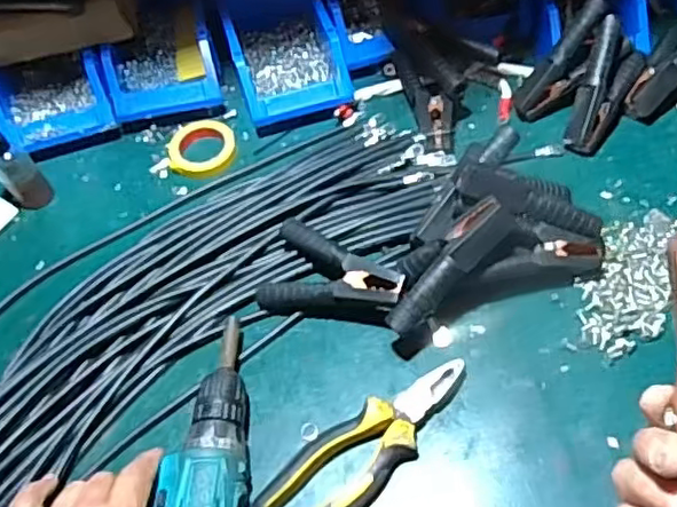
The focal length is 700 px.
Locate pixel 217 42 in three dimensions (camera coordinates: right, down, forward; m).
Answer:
(-0.134, -0.239, 0.797)

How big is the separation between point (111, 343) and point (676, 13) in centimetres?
72.5

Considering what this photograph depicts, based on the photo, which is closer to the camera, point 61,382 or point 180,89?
point 61,382

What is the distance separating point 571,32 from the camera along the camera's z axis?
27.63 inches

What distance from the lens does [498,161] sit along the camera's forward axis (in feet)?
2.08

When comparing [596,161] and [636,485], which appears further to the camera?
[596,161]

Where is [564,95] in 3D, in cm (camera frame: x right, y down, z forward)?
(24.4, -17.1, 72.8)

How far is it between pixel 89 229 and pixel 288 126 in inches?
9.09

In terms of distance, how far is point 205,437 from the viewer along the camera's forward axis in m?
0.55

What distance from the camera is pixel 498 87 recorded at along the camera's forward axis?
767mm

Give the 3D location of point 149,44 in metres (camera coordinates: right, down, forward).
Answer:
(-0.221, -0.250, 0.847)

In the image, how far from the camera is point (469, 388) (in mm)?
590

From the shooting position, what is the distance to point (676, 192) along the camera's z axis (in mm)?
670

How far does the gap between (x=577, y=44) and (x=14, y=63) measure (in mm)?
609

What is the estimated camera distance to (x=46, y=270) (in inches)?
28.40

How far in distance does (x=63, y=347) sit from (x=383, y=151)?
355 mm

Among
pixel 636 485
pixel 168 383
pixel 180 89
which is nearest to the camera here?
pixel 636 485

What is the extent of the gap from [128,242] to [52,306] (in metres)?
0.09

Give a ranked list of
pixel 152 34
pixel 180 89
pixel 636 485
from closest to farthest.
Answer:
pixel 636 485
pixel 180 89
pixel 152 34

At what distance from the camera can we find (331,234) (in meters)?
0.68

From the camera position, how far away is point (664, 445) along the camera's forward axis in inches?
12.29

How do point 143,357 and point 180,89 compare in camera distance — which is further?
point 180,89

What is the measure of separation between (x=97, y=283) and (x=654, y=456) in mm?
539
